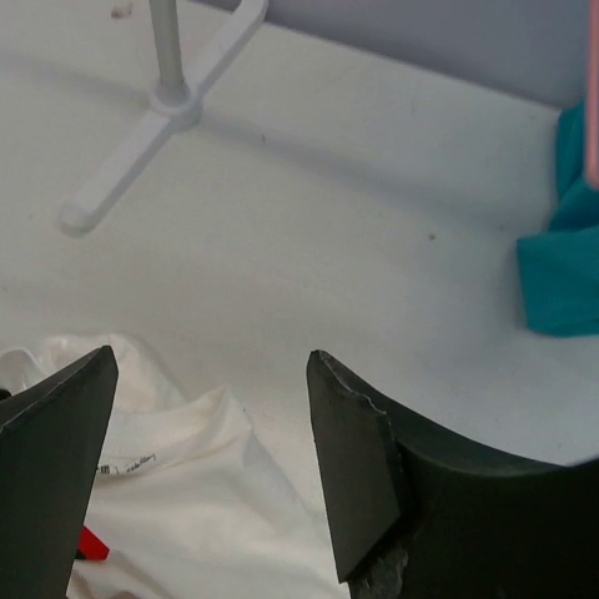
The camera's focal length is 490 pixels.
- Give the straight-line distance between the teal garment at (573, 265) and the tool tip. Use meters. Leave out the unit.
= 0.349
